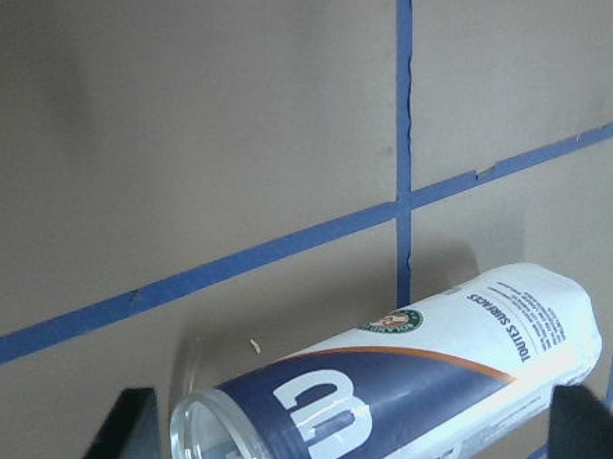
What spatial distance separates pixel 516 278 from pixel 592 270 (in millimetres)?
178

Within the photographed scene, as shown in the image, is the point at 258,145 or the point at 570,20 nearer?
the point at 258,145

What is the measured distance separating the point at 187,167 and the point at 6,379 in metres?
0.096

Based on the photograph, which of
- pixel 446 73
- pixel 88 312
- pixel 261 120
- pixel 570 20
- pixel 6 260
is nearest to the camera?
pixel 6 260

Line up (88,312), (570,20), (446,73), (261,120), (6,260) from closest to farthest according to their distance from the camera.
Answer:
(6,260) < (88,312) < (261,120) < (446,73) < (570,20)

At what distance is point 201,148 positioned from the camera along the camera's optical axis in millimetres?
241

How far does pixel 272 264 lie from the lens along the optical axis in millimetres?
277

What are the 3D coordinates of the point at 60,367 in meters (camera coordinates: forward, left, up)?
(0.230, 0.087, -0.049)

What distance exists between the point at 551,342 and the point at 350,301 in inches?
3.67

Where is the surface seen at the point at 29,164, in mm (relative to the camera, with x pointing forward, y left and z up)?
(205, 87, 20)

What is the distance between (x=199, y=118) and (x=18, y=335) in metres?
0.098

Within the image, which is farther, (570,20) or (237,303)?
(570,20)

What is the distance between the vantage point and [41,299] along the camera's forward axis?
219mm

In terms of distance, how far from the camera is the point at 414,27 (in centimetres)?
29.1

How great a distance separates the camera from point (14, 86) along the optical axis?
197mm

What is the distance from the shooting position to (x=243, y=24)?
0.781ft

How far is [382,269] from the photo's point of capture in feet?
1.056

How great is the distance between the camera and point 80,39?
20.5cm

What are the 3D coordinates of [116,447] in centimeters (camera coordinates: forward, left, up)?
(11.6, 3.4, -3.9)

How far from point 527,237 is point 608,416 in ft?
0.924

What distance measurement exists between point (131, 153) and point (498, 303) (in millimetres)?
173

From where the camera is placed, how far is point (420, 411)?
0.252 metres

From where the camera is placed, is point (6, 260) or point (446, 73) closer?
point (6, 260)
